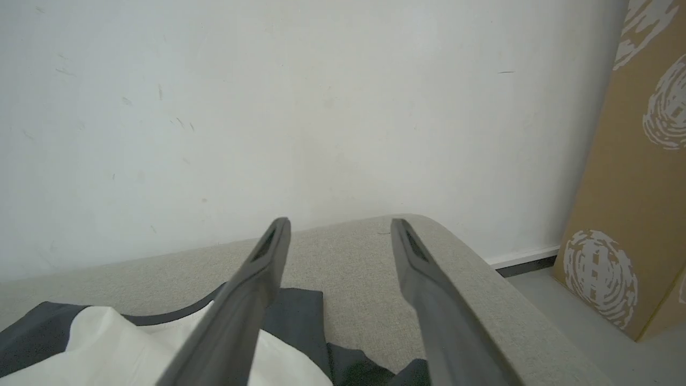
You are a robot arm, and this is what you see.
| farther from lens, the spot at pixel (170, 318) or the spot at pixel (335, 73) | The spot at pixel (335, 73). |
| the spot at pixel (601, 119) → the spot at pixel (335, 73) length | 618 mm. |
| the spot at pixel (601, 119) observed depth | 584 mm. |
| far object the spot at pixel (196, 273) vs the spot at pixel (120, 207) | The spot at pixel (120, 207). |
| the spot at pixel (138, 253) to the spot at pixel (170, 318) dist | 390 mm. |
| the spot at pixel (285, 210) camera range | 599 mm. |
